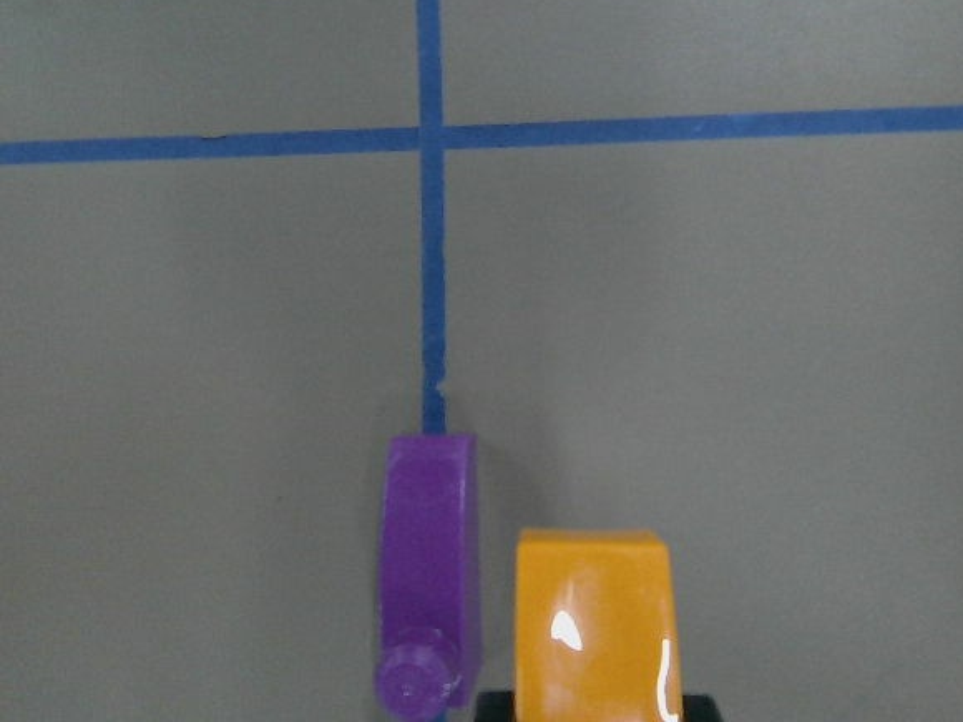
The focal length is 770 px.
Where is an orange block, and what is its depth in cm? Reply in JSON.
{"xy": [595, 604], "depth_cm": 15.1}
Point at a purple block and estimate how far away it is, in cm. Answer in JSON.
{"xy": [429, 560], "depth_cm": 27.0}
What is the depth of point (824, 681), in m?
0.295
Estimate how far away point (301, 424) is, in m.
0.318
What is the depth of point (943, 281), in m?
0.298
